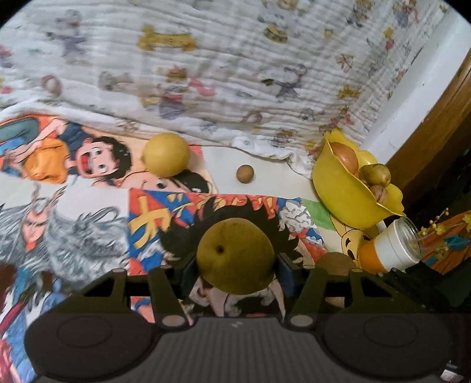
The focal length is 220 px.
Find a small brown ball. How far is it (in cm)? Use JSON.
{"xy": [245, 174], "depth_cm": 32.2}
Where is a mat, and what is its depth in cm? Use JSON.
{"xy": [153, 224], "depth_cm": 22.4}
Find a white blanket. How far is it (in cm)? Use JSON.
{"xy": [235, 74], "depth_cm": 25.7}
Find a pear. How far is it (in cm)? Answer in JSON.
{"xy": [235, 256], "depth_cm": 12.1}
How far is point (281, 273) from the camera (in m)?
0.12
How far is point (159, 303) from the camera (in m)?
0.07
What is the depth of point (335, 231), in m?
0.36
